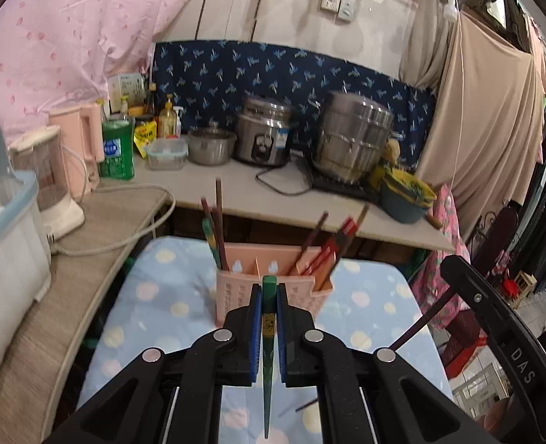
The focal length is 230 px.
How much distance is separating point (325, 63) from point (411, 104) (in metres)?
0.479

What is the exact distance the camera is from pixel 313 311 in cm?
38.2

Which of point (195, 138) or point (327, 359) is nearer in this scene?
point (327, 359)

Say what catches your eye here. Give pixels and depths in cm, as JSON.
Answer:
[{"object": "counter", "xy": [268, 200], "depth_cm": 70.8}, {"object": "green chopstick", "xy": [268, 324], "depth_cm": 11.3}, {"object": "steel steamer pot", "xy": [351, 135], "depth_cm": 72.7}, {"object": "blue dotted table cover", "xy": [154, 298], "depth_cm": 38.4}, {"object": "steel bowl", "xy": [211, 147], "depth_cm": 78.9}, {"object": "pink divided utensil holder", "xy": [238, 290], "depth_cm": 31.4}]

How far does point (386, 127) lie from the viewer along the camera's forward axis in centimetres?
71.6

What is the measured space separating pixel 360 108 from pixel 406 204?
375mm

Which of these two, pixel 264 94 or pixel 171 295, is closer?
pixel 171 295

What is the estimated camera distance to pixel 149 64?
841 millimetres

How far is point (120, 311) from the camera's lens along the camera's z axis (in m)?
0.337

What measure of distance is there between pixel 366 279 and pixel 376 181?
55.0cm

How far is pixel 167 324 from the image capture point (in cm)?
34.8

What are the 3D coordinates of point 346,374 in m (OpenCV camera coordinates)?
(0.023, 0.047, 0.058)

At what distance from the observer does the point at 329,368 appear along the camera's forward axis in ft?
0.200

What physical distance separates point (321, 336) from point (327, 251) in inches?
9.57

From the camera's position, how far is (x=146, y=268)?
0.437m

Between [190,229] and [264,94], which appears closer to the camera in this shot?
[190,229]

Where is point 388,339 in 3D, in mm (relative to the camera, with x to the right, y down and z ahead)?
(243, 242, 396)

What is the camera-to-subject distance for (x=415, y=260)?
0.914 metres
